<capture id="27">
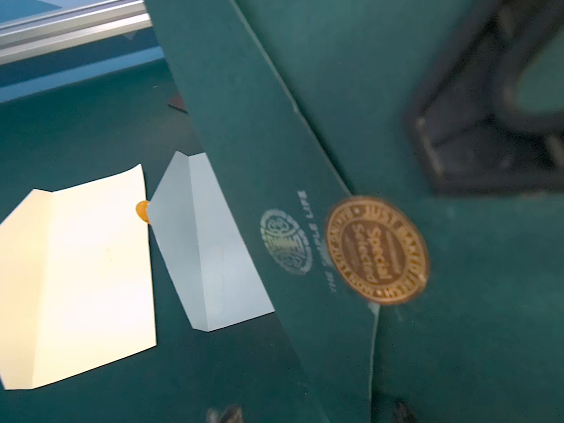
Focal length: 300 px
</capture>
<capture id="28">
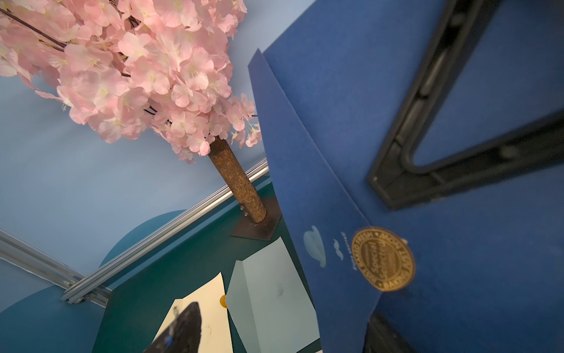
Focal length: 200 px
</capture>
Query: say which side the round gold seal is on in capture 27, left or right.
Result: right
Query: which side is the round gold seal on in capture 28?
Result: right
